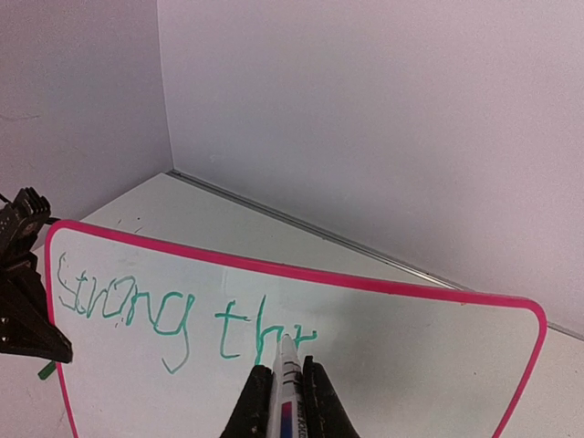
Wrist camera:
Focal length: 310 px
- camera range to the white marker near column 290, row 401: 7.0 cm
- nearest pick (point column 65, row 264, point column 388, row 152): point column 65, row 264
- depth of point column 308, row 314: 16.4 cm
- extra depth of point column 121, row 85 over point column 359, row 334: 46.6 cm
